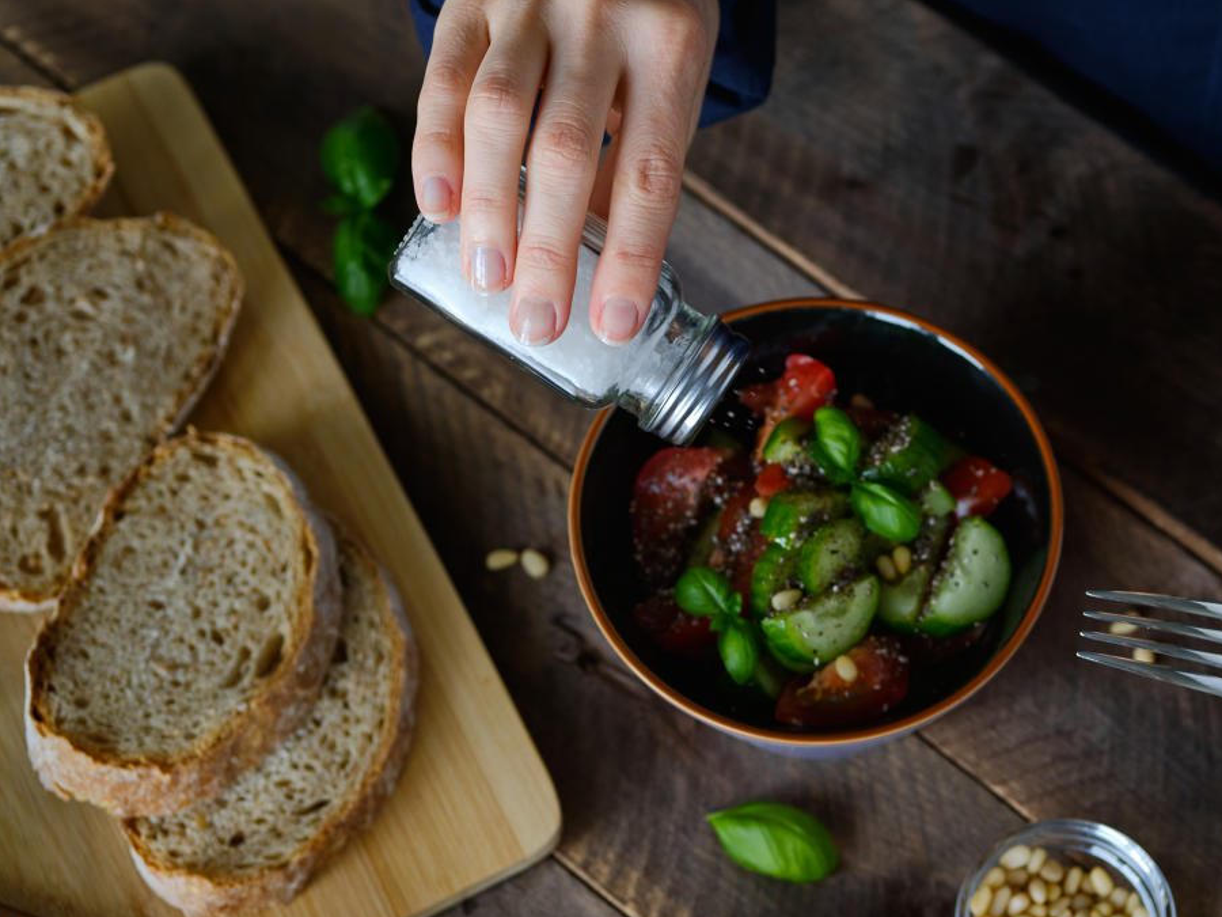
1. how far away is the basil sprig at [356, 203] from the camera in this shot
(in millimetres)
around 640 mm
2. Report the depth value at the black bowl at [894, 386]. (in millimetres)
around 578 mm
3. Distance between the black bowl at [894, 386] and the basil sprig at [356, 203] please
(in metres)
around 0.215 m
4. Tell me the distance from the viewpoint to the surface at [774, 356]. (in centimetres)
around 56.9 cm
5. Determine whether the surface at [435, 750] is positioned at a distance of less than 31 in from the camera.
yes
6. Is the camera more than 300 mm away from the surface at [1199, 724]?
yes
